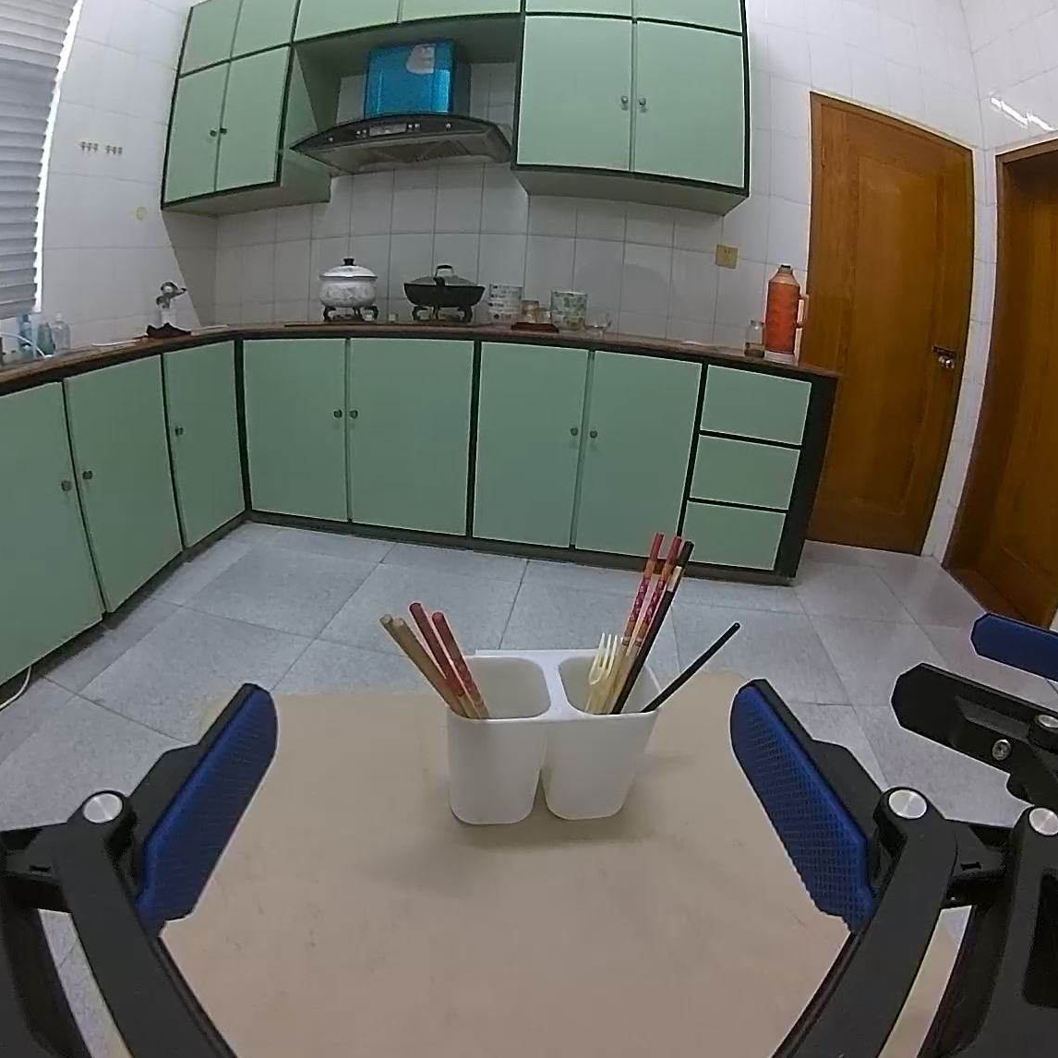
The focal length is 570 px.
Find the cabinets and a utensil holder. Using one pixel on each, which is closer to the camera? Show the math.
Cabinets: at (412, 432), depth: about 191.0 cm
Utensil holder: at (550, 751), depth: about 36.9 cm
Depths: 36.9 < 191.0
Closer to the camera: utensil holder
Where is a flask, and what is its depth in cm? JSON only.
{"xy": [783, 312], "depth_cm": 168.6}
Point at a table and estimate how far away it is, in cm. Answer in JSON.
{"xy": [504, 912], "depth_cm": 32.1}
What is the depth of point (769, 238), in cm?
189.1
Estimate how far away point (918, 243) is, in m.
1.723
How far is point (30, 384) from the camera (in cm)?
99.4
